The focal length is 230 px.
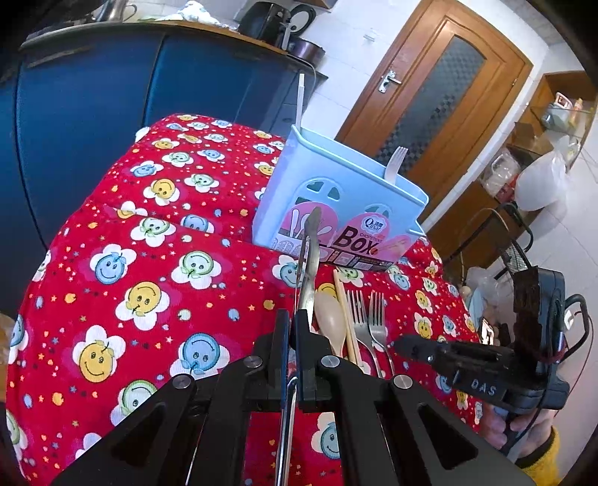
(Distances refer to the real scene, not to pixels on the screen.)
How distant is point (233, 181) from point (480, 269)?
2.423 feet

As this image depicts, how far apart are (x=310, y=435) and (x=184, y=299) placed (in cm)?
13.3

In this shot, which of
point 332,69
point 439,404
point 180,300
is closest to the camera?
point 439,404

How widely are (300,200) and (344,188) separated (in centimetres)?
3.9

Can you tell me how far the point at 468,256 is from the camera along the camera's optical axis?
0.81 metres

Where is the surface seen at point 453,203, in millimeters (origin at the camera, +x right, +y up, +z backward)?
(1054, 346, -1238)

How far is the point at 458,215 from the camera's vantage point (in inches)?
46.31

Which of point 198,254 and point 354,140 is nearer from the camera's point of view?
point 198,254

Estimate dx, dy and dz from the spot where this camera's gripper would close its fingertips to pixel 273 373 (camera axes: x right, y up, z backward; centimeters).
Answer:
(-0.7, -0.7, 5.5)

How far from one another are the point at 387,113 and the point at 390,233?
55.30 inches

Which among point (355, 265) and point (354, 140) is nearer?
point (355, 265)

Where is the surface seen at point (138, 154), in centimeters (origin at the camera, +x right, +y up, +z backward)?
(-19.9, 13.0, -22.5)

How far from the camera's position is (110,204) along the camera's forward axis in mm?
180

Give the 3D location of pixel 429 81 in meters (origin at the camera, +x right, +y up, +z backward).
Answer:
(0.849, 1.096, -0.946)

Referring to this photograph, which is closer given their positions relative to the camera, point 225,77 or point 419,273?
point 419,273

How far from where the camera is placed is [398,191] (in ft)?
0.63

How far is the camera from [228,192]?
10.14 inches

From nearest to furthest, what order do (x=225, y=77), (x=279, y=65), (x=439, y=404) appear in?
(x=439, y=404) → (x=225, y=77) → (x=279, y=65)

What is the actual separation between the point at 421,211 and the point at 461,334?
21.8 centimetres

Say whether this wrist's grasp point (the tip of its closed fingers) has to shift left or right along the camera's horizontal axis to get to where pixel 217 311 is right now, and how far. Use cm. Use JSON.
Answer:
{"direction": "left", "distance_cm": 5.5}

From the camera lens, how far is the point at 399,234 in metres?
0.24

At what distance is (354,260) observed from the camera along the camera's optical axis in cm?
25.7

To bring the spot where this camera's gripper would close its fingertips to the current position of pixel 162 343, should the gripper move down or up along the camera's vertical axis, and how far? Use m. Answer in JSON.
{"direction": "down", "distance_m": 0.023}

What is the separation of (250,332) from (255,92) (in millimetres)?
1033

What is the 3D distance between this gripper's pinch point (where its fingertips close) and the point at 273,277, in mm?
77

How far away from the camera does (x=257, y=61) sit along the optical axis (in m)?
0.66

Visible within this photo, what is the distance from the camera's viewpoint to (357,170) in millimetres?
175
